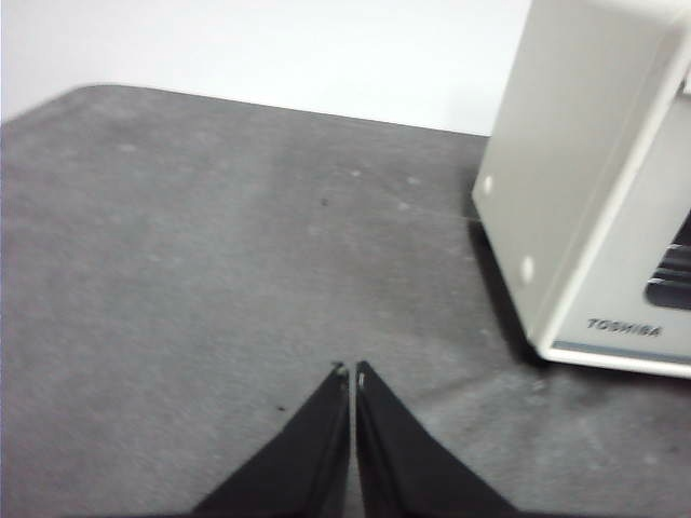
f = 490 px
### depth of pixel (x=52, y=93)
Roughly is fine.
approx. 684 mm

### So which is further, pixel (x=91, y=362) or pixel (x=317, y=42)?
pixel (x=317, y=42)

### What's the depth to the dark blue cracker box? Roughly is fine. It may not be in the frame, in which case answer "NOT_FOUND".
NOT_FOUND

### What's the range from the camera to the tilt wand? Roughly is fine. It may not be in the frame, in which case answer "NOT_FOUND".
NOT_FOUND

